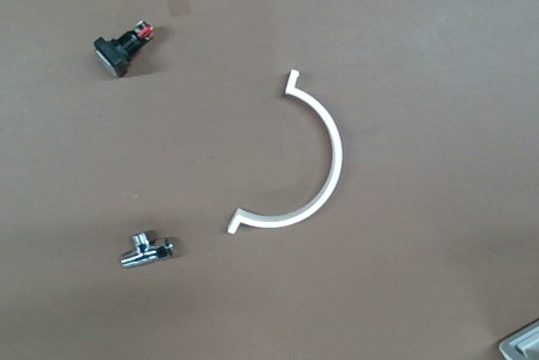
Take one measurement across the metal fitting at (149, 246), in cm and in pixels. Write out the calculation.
True size ≈ 5.6 cm
Endpoints: (127, 252), (172, 240)
Apparent size = √((172 - 127)² + (252 - 240)²) = 47 px
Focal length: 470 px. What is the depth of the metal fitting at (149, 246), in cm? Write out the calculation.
Depth = focal length × true size / apparent size = 470 × 5.6 / 47 = 56.0 cm
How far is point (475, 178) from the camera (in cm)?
53.8
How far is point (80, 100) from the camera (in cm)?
53.0
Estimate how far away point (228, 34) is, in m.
0.515
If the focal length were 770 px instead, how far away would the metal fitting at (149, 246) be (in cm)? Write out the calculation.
Depth = focal length × true size / apparent size = 770 × 5.6 / 47 = 91.7 cm
